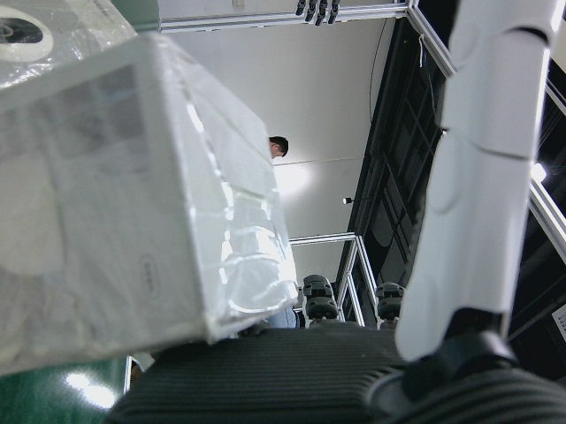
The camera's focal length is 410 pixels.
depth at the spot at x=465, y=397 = 98 millimeters
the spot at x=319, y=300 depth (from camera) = 274 millimeters
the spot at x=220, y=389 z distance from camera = 119 millimeters
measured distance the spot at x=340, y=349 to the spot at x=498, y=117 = 84 millimeters
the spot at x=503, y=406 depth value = 99 millimeters
